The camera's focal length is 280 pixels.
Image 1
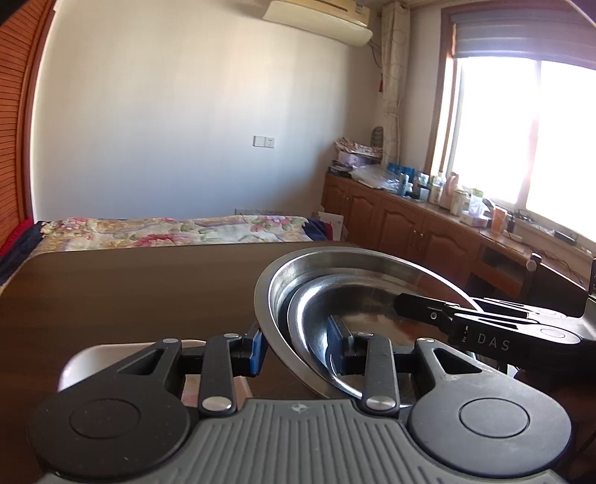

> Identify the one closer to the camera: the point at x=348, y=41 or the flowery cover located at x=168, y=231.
The flowery cover located at x=168, y=231.
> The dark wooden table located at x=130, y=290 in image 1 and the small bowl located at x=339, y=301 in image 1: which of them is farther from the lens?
The farther one is the dark wooden table.
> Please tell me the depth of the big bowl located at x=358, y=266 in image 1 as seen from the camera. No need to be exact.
Roughly 220 mm.
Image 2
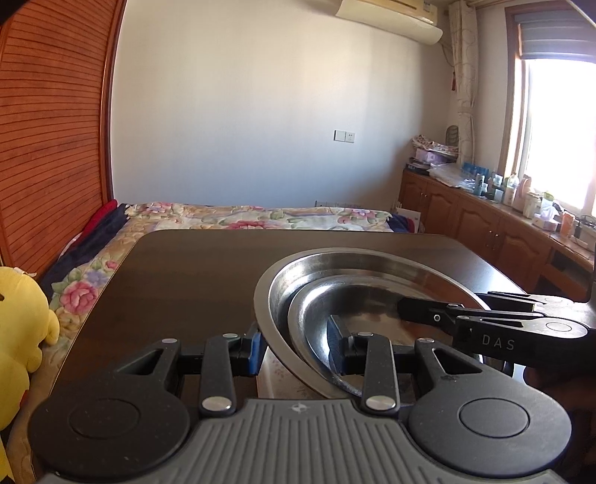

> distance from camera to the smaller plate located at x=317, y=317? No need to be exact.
Approximately 185 mm.
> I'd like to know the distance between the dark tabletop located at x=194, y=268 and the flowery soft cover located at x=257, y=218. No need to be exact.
About 1012 mm apart.
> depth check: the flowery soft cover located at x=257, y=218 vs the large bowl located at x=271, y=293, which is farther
The flowery soft cover is the farther one.
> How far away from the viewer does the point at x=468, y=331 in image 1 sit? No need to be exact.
Looks like 154 mm.
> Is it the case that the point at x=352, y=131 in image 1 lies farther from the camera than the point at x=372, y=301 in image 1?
yes
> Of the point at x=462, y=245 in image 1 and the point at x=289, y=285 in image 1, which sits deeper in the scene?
The point at x=462, y=245 in image 1 is the farther one.
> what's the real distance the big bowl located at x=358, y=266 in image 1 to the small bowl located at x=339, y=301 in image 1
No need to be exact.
Around 36 mm.
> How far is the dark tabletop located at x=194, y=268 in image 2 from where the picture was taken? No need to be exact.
Close to 374 mm.
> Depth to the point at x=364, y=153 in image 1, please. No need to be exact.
About 2093 mm from the camera.
